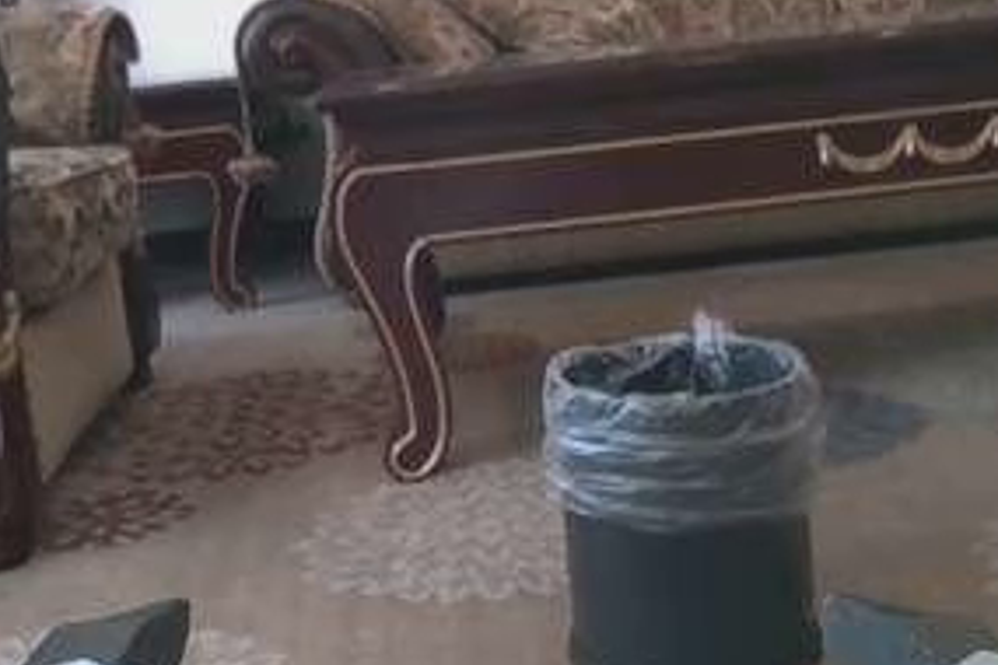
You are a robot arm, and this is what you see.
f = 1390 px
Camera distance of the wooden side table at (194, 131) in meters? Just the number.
2.929
